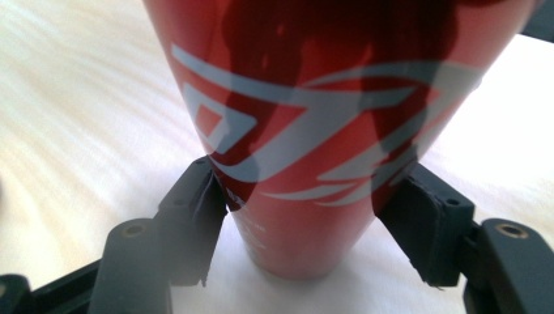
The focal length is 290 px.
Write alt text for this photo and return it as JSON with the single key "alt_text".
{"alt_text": "A red object with silver-grey markings between two dark gripper fingers above a pale surface."}
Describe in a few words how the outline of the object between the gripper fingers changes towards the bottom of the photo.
It tapers, getting narrower
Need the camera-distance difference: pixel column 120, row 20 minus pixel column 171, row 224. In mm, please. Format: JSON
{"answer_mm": 208}
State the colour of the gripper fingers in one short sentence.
The gripper fingers are dark grey to black.
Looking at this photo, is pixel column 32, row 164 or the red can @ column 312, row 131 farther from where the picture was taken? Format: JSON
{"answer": "pixel column 32, row 164"}
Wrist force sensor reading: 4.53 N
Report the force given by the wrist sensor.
4.53 N
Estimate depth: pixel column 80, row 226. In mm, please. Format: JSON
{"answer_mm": 153}
